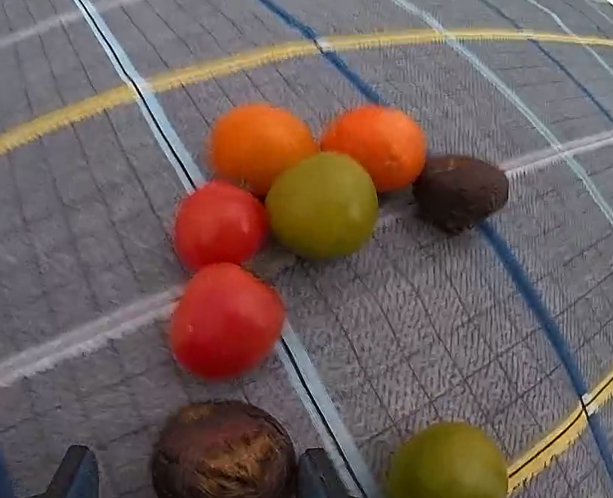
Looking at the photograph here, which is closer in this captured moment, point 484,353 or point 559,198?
point 484,353

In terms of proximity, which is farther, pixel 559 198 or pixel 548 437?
pixel 559 198

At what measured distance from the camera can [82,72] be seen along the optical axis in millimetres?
206

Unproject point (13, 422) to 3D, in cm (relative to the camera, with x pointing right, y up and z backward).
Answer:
(-9.1, -5.3, -11.4)

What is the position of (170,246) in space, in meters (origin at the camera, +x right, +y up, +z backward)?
(-0.048, 0.002, -0.158)

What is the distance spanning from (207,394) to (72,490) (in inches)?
2.28

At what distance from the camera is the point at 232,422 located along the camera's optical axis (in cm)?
11.4

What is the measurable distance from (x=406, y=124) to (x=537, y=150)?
11.7 centimetres

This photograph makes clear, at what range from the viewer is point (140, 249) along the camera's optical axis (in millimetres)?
155

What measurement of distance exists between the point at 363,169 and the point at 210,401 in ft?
0.289

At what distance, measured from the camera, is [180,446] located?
4.28 inches

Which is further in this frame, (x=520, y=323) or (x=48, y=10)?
(x=48, y=10)

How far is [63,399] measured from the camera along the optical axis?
0.400ft

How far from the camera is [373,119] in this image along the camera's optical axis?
162 millimetres

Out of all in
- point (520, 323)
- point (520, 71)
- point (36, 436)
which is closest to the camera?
point (36, 436)

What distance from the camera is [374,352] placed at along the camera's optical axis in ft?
0.493

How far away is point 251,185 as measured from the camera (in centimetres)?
15.7

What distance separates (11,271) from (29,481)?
0.254 feet

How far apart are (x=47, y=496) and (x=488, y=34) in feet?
1.216

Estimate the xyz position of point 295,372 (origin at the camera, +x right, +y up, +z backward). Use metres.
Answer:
(-0.003, -0.039, -0.141)

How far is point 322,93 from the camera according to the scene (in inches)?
8.57

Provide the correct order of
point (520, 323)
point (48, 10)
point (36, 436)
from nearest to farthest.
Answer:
point (36, 436) < point (520, 323) < point (48, 10)

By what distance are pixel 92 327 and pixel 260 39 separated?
7.21 inches
